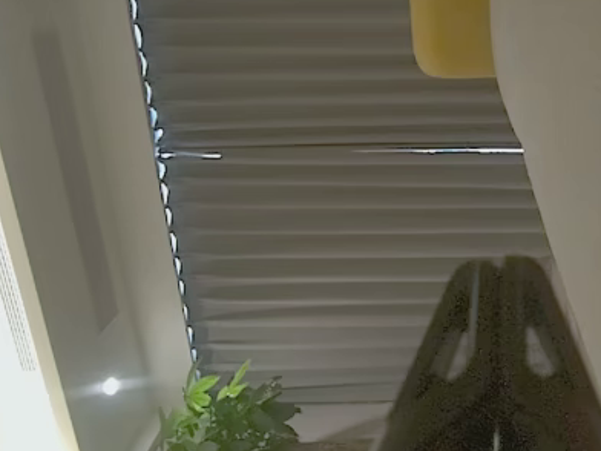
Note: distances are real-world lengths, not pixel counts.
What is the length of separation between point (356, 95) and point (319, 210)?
657 mm

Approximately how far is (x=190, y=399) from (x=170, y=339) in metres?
0.375

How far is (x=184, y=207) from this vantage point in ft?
14.096

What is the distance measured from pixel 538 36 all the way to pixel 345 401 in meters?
3.660

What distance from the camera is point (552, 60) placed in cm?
97.6

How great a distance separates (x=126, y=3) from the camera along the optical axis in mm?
3879

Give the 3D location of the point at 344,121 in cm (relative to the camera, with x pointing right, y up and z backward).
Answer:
(23.1, 53.9, -400.3)

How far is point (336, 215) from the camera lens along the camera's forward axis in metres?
4.167

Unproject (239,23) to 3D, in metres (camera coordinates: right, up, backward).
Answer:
(-0.283, 1.001, -3.931)

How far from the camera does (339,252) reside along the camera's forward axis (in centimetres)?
424.0

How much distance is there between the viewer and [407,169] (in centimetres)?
402.6

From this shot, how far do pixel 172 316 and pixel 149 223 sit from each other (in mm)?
545

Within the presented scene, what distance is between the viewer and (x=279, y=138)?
4084 mm

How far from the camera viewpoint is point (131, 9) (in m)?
3.907

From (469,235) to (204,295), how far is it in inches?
59.35

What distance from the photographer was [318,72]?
3.943 m

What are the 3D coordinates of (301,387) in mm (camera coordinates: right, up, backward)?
(16, -944, -4549)
